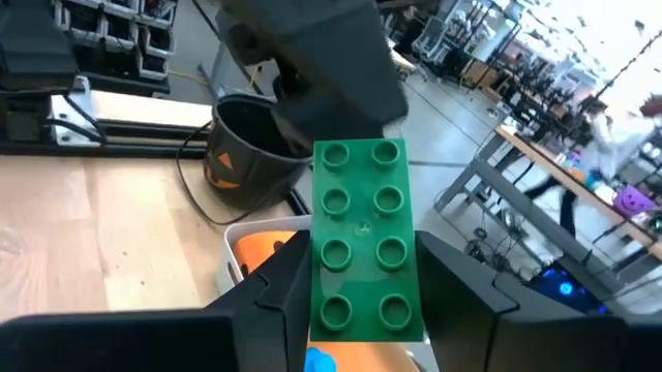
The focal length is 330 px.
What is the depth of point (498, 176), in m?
2.497
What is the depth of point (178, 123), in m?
0.617
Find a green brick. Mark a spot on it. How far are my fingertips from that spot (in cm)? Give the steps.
Where the fingertips would meet: pixel (365, 244), depth ≈ 10.9 cm
Green brick: pixel (364, 296), depth ≈ 9.2 cm
Forward = object depth − fingertip depth = 9.2 − 10.9 = -1.7 cm
Right of the fingertips ≈ -0.2 cm
Down from the fingertips ≈ 1.1 cm
Distance = √(forward² + right² + down²) = √((-1.7)² + (-0.2)² + 1.1²) = 2.0 cm
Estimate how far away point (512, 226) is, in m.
2.667
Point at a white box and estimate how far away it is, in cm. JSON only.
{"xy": [256, 225], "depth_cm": 42.6}
